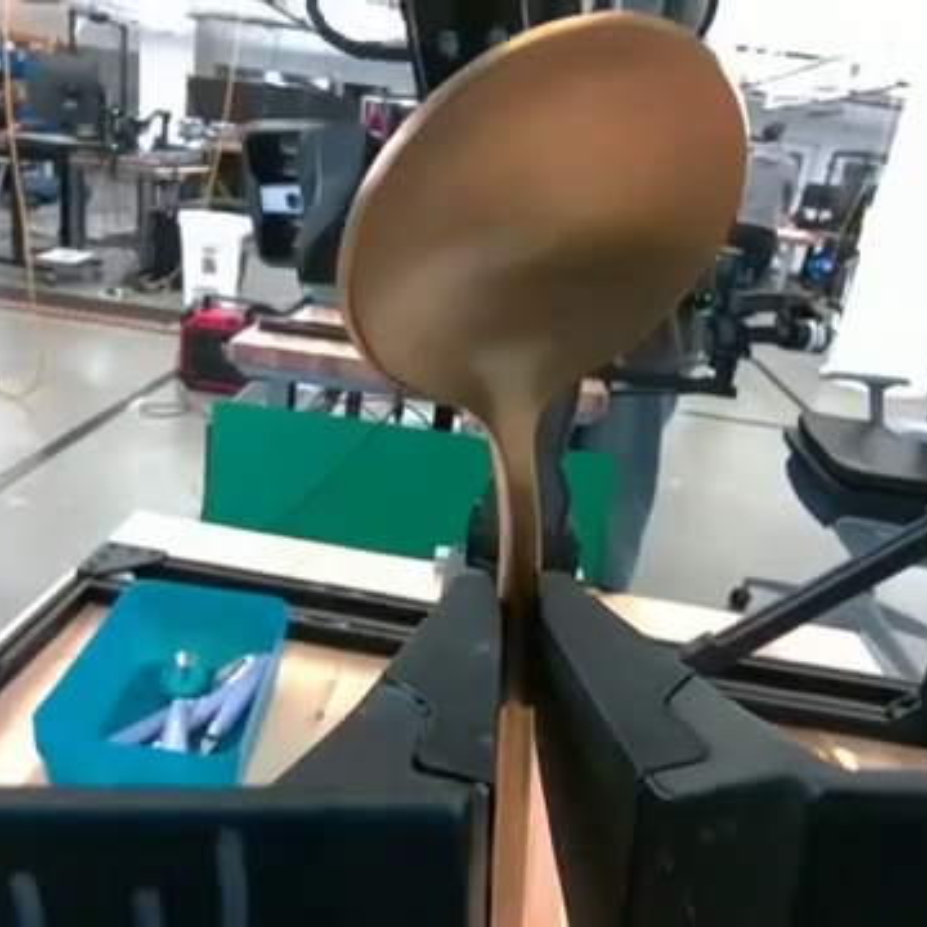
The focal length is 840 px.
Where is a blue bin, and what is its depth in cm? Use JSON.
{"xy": [225, 627], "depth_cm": 66.6}
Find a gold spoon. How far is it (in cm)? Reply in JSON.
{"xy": [549, 194], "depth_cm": 8.6}
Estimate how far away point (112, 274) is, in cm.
556.6
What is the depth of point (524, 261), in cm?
9.0
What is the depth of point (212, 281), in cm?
504.9
